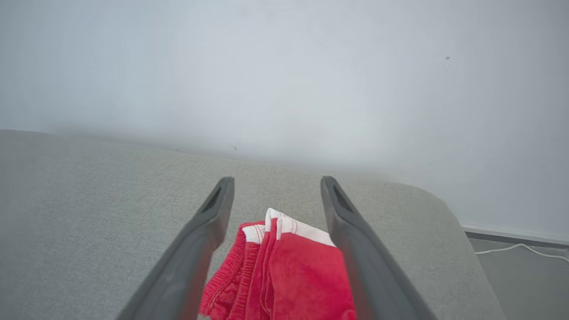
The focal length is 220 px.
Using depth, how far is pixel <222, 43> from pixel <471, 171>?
0.637 m
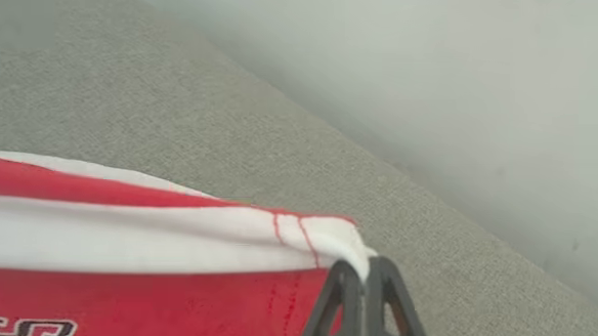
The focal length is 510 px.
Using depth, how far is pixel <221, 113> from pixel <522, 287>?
0.229 m
